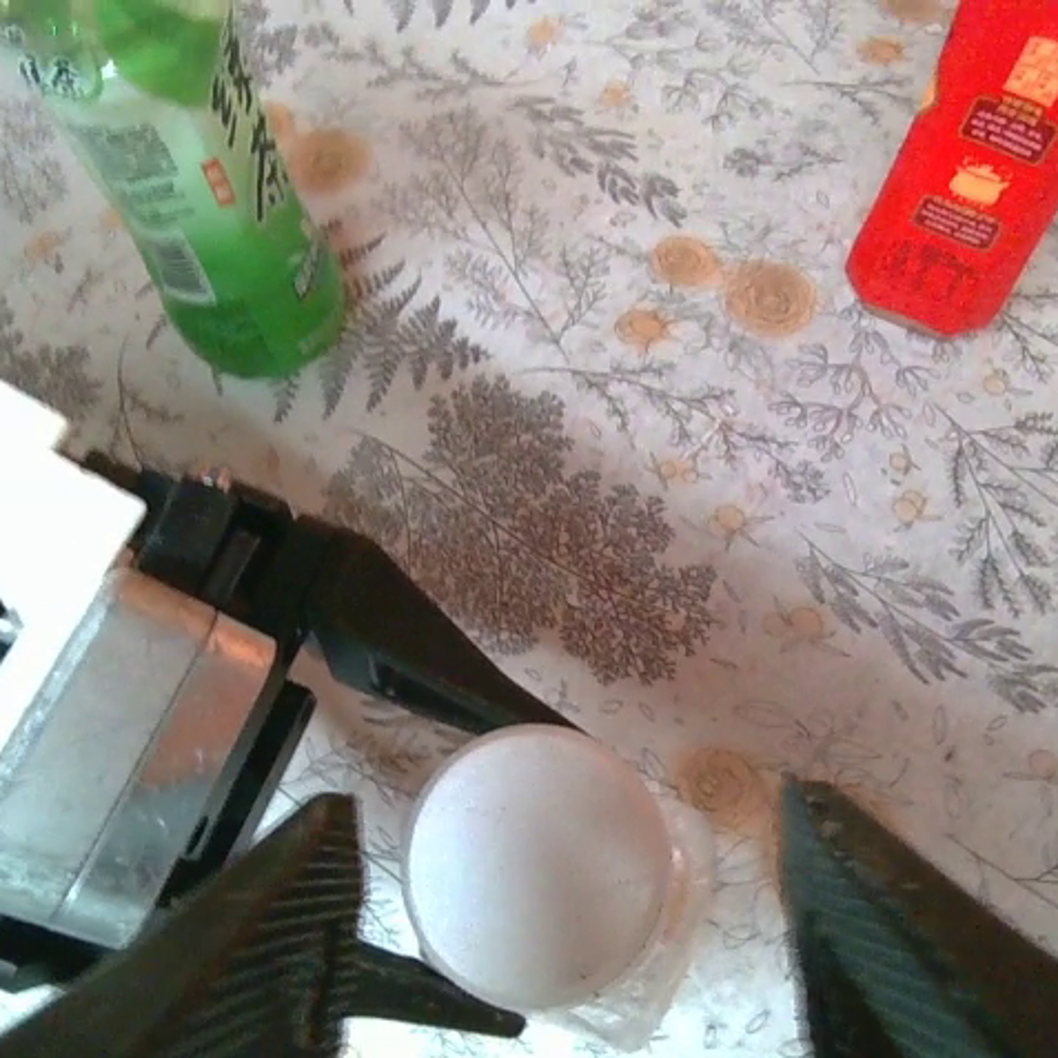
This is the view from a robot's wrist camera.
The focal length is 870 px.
the white cap width estimate (centimetres) = 4
the white cap distance to camera (centimetres) = 12
